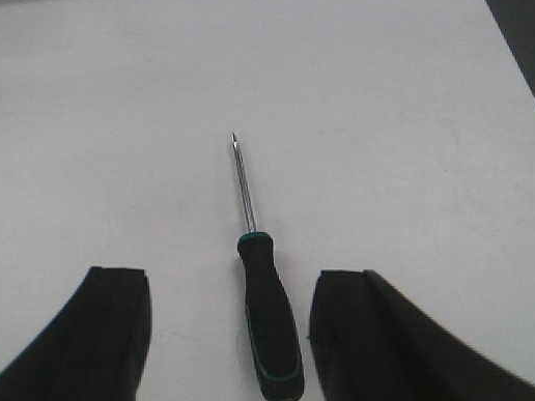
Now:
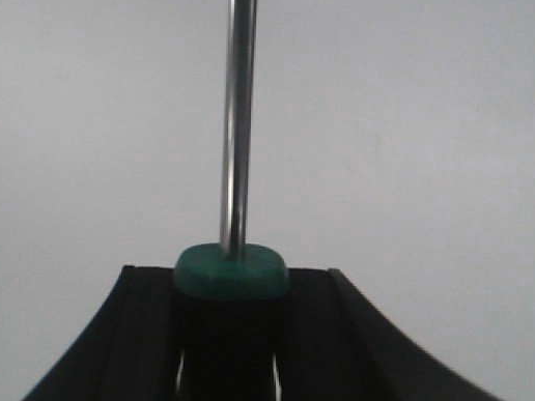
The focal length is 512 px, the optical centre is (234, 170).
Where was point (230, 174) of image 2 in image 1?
moved
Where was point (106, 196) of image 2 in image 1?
[52, 170]
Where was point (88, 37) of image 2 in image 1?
[20, 73]
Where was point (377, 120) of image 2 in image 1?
[254, 62]
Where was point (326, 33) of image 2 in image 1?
[201, 20]
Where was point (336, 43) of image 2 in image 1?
[210, 23]
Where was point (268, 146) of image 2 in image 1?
[173, 102]
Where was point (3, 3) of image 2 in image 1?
out of view
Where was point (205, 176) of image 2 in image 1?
[129, 135]
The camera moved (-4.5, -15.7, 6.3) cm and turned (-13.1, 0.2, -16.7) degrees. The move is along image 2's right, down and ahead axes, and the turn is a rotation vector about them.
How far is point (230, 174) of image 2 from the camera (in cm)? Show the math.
Same point in image 1: it moved, so can't triangulate
Depth by eye: about 11.3 cm
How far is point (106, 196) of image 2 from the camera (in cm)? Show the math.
Same point in image 1: (52, 170)
Lens distortion: small
Without the rotation = (52, 170) rotated by (13.1, -0.2, 16.7) degrees = (68, -3)
Shift in y = -3 - 196 = -199 px
Pixels from centre = -3 - 170 = -173 px
Depth = (focal length * move down - pixels from centre * move ahead) / shift = (512 * (-15.7) - (-173) * 6.3) / (-199) = (-8038.4 - (-1089.9)) / (-199) = -6948.5 / (-199) = 34.9 cm
